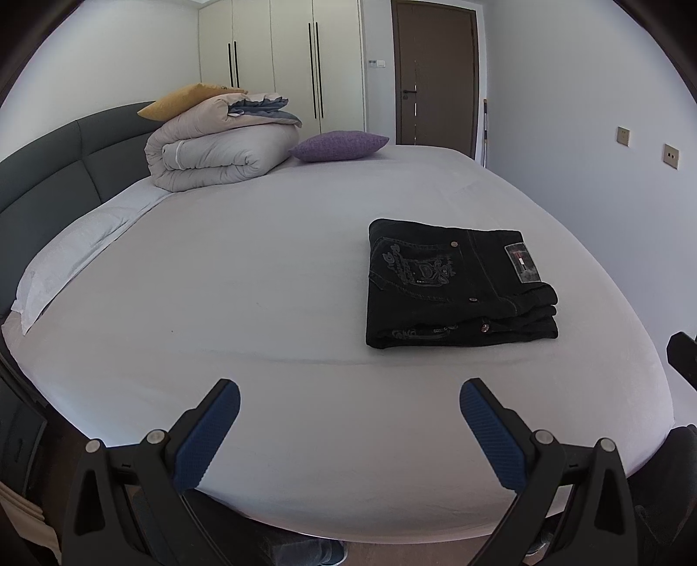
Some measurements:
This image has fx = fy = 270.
### What's the camera's distance to the point at (x=264, y=308) (inches)?
13.5

### distance from camera to the point at (x=311, y=362) (inches)?
10.8

### Find the depth of the point at (x=461, y=515). [inches]
5.7

### Say how far the point at (x=533, y=476) is from the point at (x=164, y=219). [inches]
38.7

### How do the point at (x=275, y=291) and the point at (x=164, y=219) compare, which is closer to the camera?
point at (x=275, y=291)

